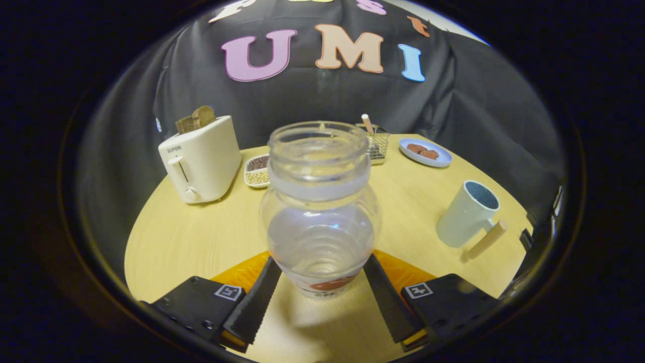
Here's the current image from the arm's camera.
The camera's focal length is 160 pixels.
Taking depth into account, what's the distance between pixel (374, 270) and pixel (403, 85) (meters)? Answer in a sentence. -> A string stretched from pixel (374, 270) to pixel (403, 85) would measure 0.925 metres.
What's the camera's distance to pixel (283, 121) (meters)? Answer in a sentence. -> Pixel (283, 121) sits 0.612 metres from the camera.
Depth estimate for pixel (452, 263), please. Use meters. Answer in a sentence. -> The camera sees pixel (452, 263) at a depth of 0.164 metres.
